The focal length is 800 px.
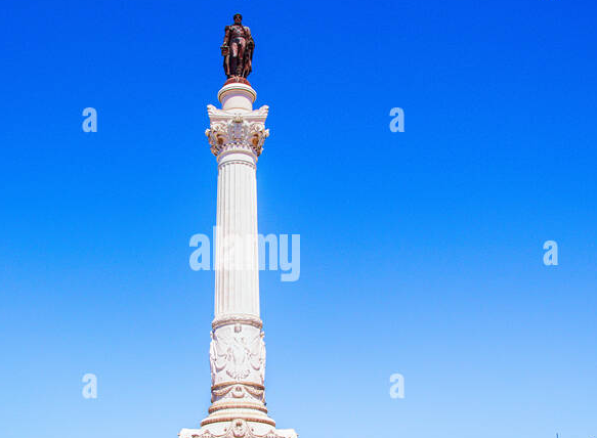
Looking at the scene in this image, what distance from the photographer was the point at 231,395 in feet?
88.9

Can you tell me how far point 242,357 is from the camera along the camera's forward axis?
90.9 ft

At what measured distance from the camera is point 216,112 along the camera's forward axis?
3207 centimetres

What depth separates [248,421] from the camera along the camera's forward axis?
26.2 meters

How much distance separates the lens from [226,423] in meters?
26.1

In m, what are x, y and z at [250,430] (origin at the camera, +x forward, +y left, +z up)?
(25.87, 1.61, -6.98)

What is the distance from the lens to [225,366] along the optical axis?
90.7 feet

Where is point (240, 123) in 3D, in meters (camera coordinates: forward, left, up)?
(31.83, 2.35, 3.71)

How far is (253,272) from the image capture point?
96.9 ft

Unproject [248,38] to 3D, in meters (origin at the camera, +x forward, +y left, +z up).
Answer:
(34.07, 2.16, 7.43)

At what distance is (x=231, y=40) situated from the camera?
111ft

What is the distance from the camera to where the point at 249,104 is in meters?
32.6
